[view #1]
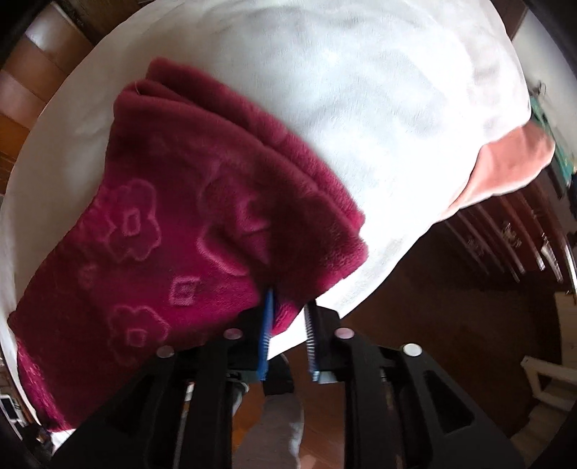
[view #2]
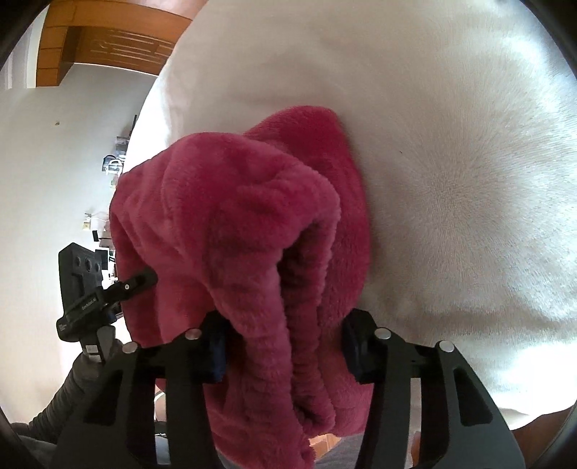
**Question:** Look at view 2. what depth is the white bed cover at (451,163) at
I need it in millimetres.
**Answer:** It's 91 mm away.

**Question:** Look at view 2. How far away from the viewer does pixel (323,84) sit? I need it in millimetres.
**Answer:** Close to 140 mm.

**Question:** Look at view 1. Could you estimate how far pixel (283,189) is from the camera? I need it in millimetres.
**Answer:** Approximately 108 mm.

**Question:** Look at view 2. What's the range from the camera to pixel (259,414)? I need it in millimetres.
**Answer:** 75 mm.

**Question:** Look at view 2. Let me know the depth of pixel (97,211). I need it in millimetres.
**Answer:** 1785 mm from the camera.

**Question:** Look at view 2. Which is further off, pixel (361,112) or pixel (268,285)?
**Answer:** Pixel (361,112) is farther.

